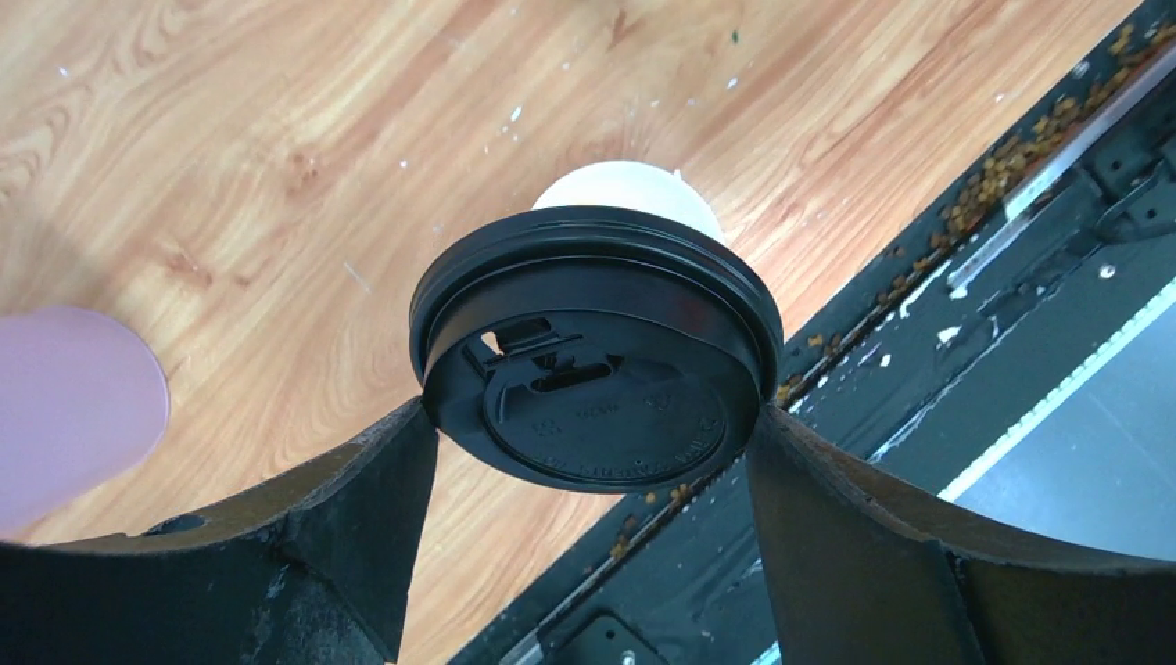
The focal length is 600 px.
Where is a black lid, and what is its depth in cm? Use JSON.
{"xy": [623, 384], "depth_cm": 13.3}
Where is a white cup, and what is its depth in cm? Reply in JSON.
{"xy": [630, 186], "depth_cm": 24.2}
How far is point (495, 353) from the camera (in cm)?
12.5
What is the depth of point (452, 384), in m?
0.13
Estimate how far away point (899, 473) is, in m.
0.39
